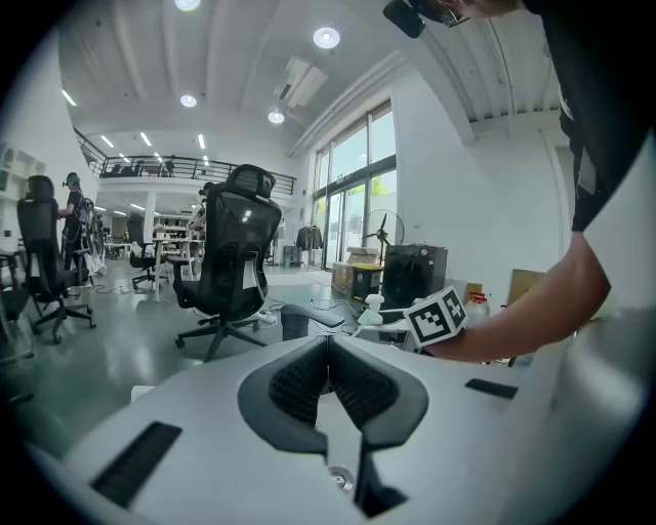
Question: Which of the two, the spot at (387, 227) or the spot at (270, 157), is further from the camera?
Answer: the spot at (270, 157)

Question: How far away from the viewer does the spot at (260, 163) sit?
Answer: 5.38 m

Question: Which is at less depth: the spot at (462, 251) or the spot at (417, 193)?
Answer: the spot at (462, 251)

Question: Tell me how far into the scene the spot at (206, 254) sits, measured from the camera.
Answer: 0.67 m

